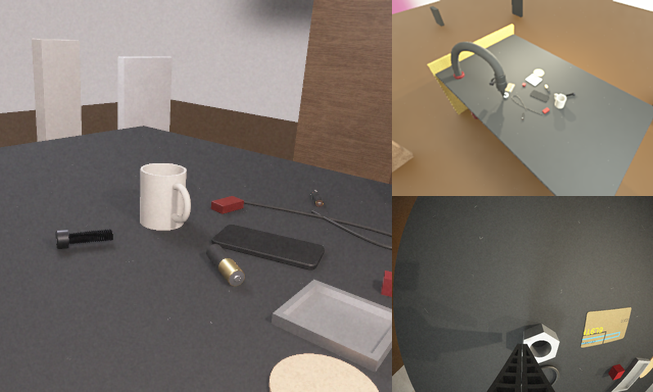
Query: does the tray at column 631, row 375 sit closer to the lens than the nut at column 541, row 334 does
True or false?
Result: false
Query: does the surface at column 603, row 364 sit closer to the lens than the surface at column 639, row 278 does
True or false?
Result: false
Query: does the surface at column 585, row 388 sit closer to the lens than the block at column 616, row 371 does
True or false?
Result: false
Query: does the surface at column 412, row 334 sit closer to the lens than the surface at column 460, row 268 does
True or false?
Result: false
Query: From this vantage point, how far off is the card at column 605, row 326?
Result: 13.7 cm
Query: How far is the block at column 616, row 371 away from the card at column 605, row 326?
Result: 11.1 cm
